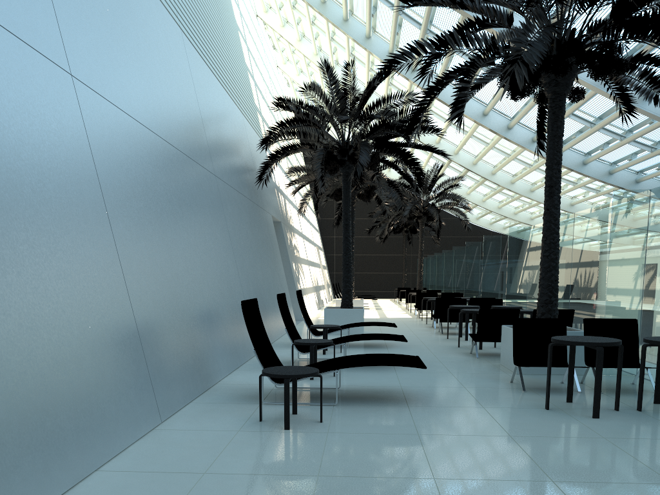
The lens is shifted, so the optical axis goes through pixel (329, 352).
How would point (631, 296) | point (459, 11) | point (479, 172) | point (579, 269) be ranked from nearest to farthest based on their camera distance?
point (631, 296) < point (579, 269) < point (459, 11) < point (479, 172)

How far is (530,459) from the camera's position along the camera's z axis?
173 inches

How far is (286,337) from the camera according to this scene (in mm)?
13361

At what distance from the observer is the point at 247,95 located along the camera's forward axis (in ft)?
53.9

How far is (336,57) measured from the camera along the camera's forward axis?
24.8 metres

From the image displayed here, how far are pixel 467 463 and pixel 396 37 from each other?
1750cm

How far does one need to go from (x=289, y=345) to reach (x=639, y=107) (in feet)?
33.2

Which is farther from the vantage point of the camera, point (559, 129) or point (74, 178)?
point (559, 129)

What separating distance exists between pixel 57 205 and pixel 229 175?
735cm

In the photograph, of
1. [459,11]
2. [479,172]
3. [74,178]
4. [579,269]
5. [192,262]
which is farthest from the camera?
[479,172]

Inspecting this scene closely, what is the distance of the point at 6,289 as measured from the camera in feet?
11.5

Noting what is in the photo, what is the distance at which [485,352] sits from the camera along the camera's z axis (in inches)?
421

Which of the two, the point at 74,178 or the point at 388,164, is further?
the point at 388,164

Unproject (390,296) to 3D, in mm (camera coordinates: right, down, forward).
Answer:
(4172, -3870, 38898)

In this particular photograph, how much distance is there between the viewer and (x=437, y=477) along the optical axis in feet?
13.1

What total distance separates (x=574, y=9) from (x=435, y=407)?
245 inches

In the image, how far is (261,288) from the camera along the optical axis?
12.2m

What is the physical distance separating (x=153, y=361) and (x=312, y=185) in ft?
114

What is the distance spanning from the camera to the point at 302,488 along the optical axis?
12.4 ft

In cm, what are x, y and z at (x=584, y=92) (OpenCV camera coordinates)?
(392, -400, 866)

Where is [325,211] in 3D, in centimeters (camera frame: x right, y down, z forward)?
(-29, -964, 3840)

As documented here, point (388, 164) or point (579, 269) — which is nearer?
point (579, 269)

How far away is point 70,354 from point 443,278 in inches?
873
